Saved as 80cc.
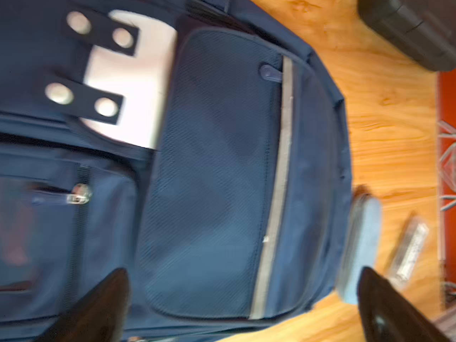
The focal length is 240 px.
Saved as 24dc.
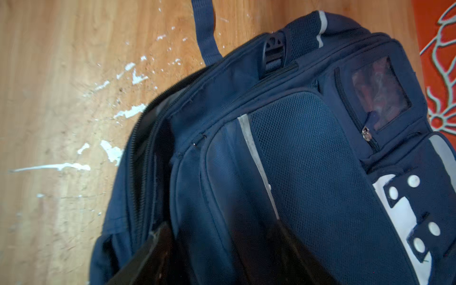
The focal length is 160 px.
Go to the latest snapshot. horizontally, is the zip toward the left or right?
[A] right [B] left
A

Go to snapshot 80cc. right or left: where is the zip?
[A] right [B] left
B

